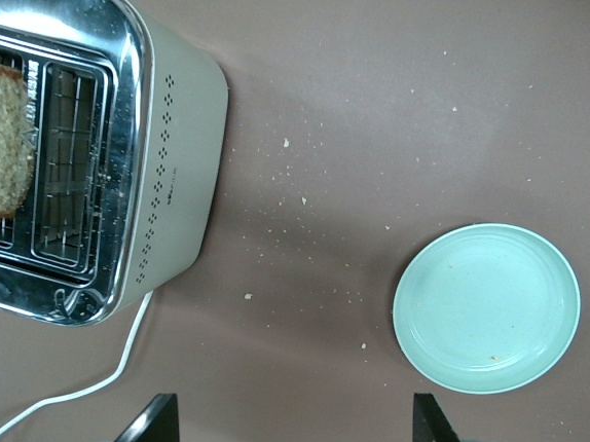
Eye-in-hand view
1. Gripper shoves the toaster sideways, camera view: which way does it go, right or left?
left
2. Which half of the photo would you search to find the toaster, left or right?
left
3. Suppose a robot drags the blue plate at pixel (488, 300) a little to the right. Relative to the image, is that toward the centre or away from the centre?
away from the centre
